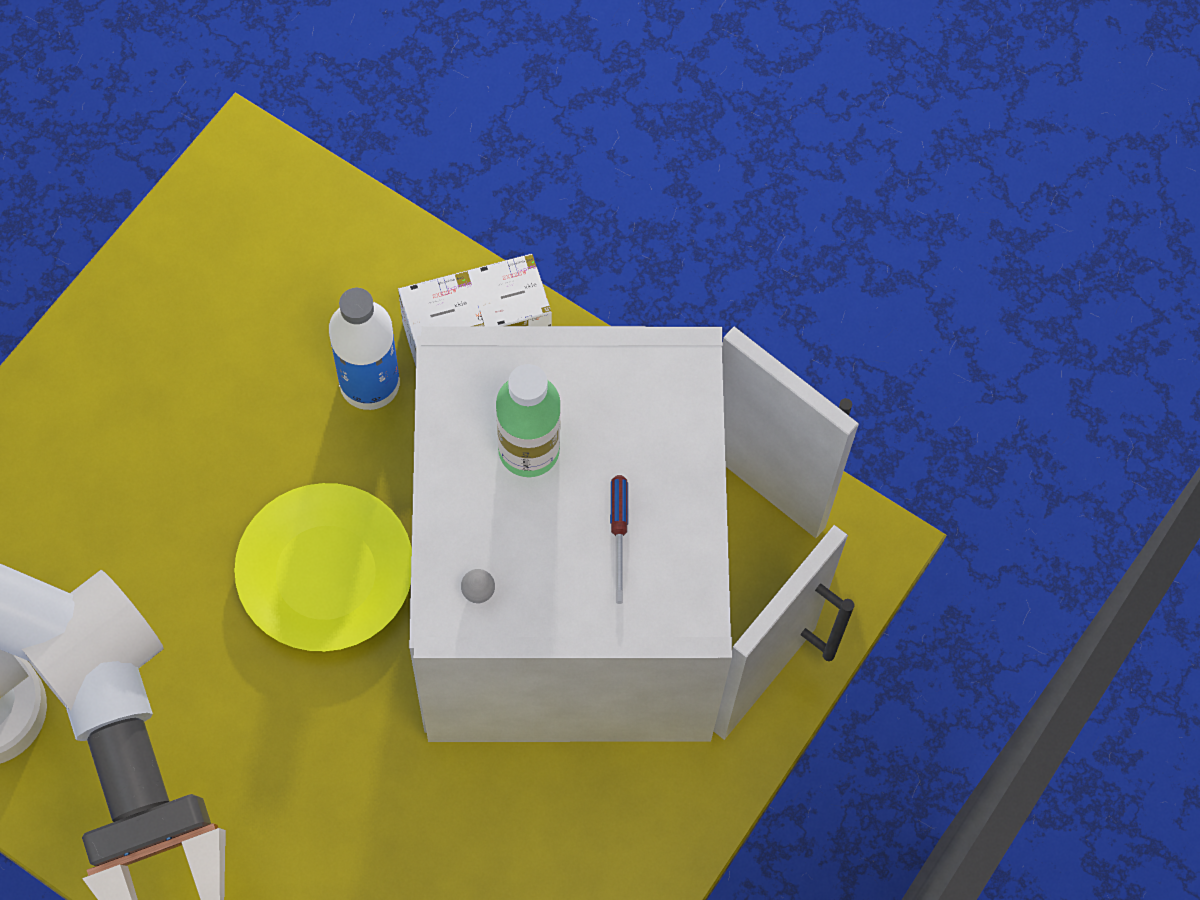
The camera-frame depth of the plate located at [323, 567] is 7.0 feet.
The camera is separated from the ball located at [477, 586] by 6.1 feet.
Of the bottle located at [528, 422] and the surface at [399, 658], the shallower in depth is the bottle located at [528, 422].
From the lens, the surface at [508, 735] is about 6.8 feet away.
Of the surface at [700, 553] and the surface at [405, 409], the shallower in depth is the surface at [700, 553].
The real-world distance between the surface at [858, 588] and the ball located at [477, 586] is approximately 1.5 feet.
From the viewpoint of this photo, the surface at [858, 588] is 7.1 feet away.
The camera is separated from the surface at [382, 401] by 7.2 feet.
